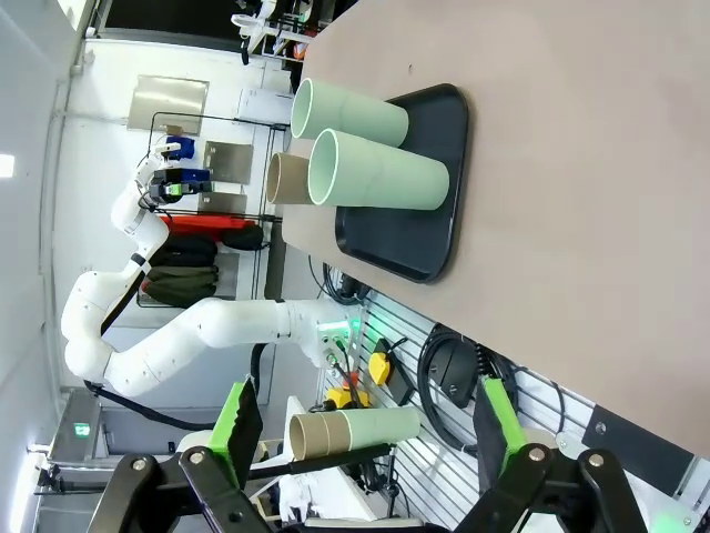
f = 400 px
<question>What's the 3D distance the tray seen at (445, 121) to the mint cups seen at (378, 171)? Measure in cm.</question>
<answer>13.8</answer>
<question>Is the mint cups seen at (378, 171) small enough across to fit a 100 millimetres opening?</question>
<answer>yep</answer>
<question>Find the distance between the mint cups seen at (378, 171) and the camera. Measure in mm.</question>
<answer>432</answer>
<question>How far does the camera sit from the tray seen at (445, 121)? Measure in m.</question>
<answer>0.490</answer>
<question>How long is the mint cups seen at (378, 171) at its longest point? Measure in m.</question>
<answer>0.175</answer>
